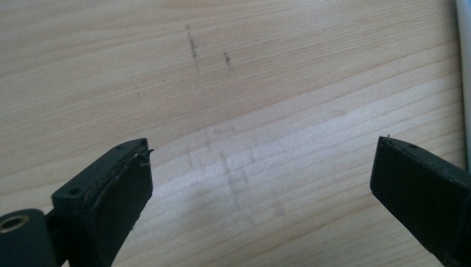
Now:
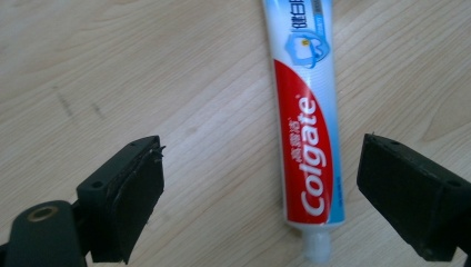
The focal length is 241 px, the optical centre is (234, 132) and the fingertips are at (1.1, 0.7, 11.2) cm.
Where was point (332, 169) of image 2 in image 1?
out of view
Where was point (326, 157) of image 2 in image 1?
out of view
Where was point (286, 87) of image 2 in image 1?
out of view
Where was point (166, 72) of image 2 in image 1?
[319, 44]
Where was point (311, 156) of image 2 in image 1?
out of view
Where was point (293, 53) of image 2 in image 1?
out of view
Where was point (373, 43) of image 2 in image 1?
out of view
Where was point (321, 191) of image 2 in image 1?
out of view
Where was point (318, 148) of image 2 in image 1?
out of view
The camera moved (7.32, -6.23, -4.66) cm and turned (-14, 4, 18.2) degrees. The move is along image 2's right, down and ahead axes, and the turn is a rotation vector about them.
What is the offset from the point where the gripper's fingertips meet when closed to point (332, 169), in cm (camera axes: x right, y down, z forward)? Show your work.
Match in image 1: out of view, so can't triangulate
Estimated depth ≈ 15.2 cm
Right of the camera = (x − centre x) × depth / focal length = (332 − 234) × 15.2 / 241 = 6.2 cm
Down from the camera = (y − centre y) × depth / focal length = (169 − 132) × 15.2 / 241 = 2.3 cm
Offset = (right, down, depth) − fingertips = (6.2, 2.3, 15.2) − (1.1, 0.7, 11.2) = (5.1, 1.6, 4.0) cm
Would the fingertips close on that exact spot? no
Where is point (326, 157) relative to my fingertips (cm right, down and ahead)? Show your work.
Match in image 1: out of view, so can't triangulate
Estimated depth ≈ 15.2 cm
Right of the camera = (x − centre x) × depth / focal length = (326 − 234) × 15.2 / 241 = 5.8 cm
Down from the camera = (y − centre y) × depth / focal length = (157 − 132) × 15.2 / 241 = 1.6 cm
Offset = (right, down, depth) − fingertips = (5.8, 1.6, 15.2) − (1.1, 0.7, 11.2) = (4.7, 0.9, 4.0) cm
Would the fingertips close on that exact spot? no
